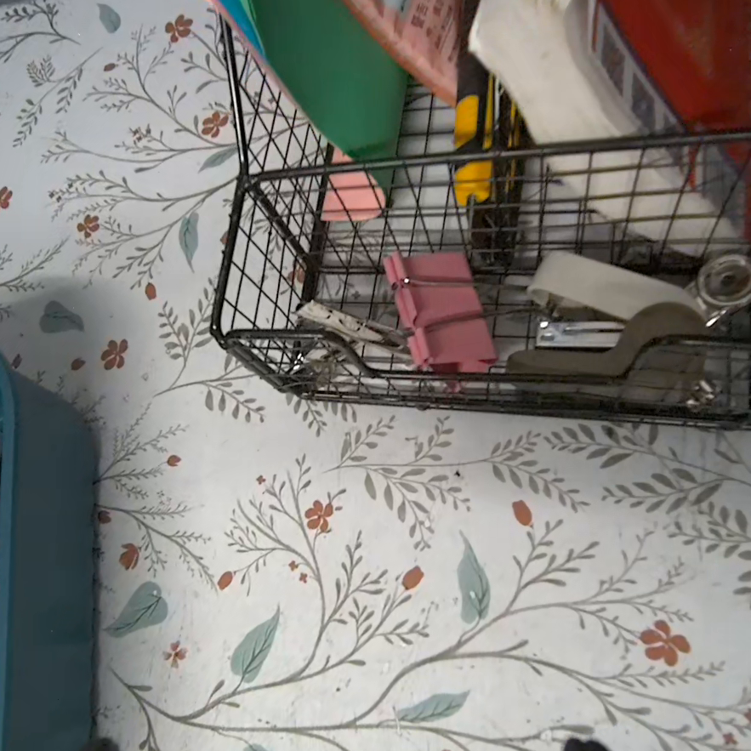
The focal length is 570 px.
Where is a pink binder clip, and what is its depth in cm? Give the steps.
Position in the image: (440, 307)
Opposite edges: (423, 254), (459, 372)
Size in pixels = √((459 − 423)² + (372 − 254)²) = 123 px
Actual size ≈ 5.1 cm
Depth = focal length × actual size ÷ size in pixels = 570 × 5.1 ÷ 123 = 23.6 cm
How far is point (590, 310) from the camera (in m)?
0.212
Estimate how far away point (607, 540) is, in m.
0.219
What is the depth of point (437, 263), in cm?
23.5
